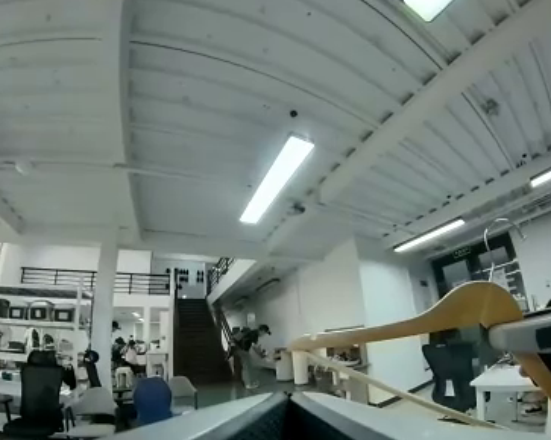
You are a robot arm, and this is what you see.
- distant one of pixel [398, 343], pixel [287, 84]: pixel [398, 343]
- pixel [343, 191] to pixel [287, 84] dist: 1.51 metres
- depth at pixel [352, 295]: 3.35 metres
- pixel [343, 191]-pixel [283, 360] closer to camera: pixel [343, 191]
